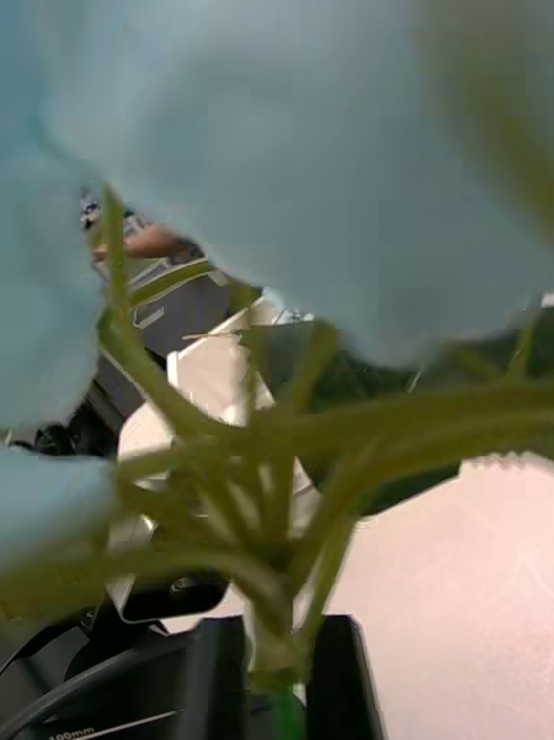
Q: depth of the spot at [440, 626]
In cm, please. Digits only.
A: 39.6
Q: depth of the spot at [456, 698]
In cm, please. Digits only.
A: 35.6
Q: depth of the spot at [404, 588]
In cm, please. Digits only.
A: 43.4
